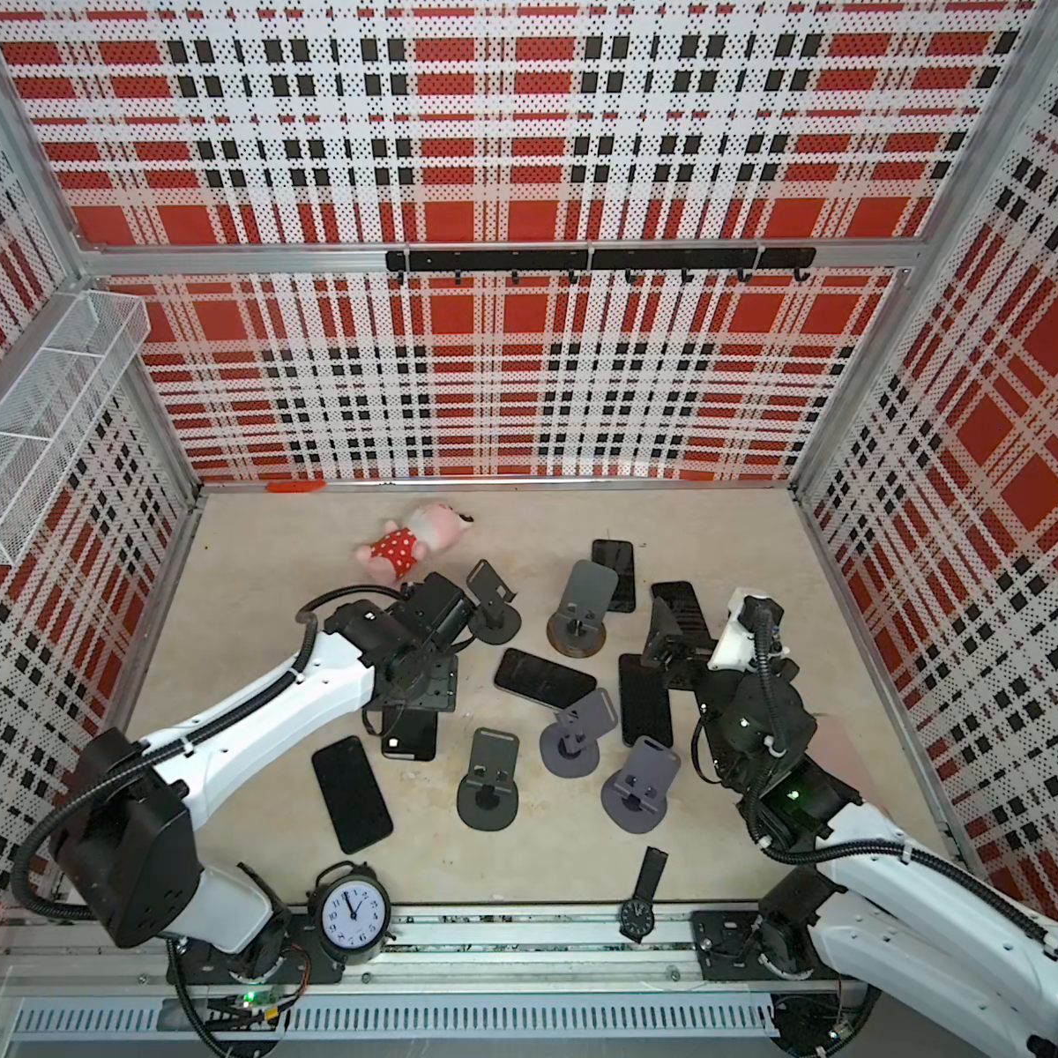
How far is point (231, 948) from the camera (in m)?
0.613
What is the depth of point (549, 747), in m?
0.907
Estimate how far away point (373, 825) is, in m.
0.841
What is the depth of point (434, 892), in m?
0.793
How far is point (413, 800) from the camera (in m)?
0.864
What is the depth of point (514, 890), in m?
0.796
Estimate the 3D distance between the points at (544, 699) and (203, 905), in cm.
53.7
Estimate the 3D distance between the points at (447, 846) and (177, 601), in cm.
59.7
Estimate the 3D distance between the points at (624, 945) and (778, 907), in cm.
19.7
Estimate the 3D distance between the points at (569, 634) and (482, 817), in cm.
30.9
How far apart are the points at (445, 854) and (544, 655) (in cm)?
32.0
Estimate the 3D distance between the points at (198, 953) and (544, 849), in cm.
42.3
